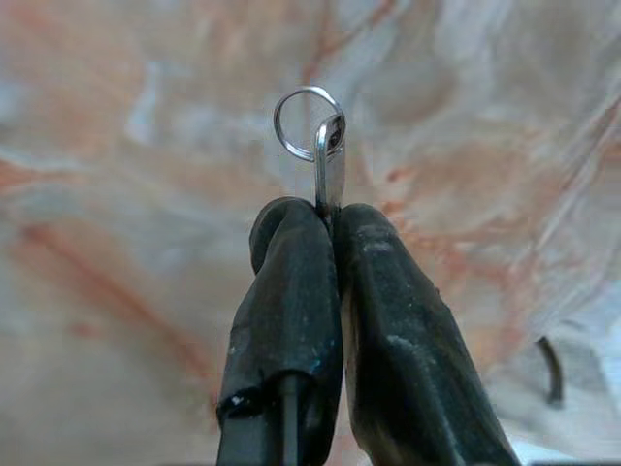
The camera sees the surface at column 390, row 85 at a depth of 215 mm.
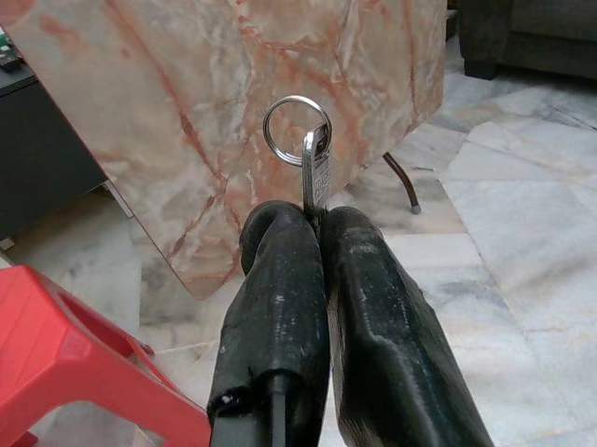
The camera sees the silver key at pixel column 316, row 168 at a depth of 96 mm.
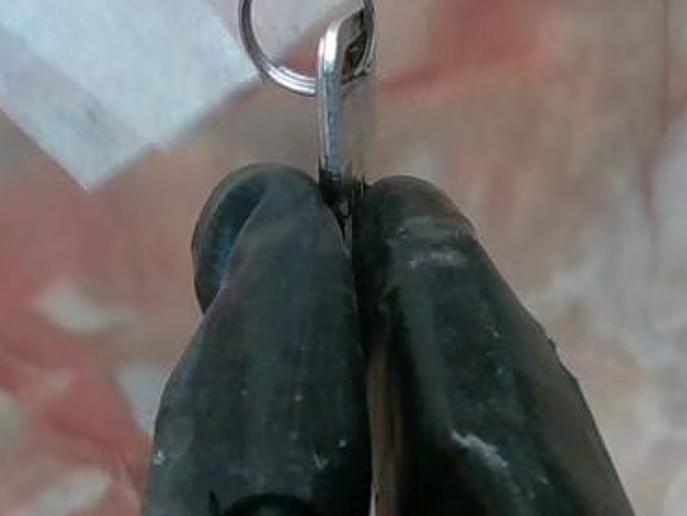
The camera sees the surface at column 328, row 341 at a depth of 63 mm.
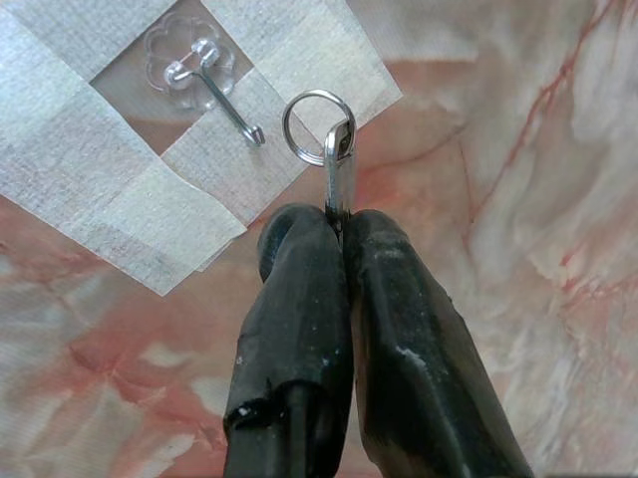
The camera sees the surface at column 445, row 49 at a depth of 153 mm.
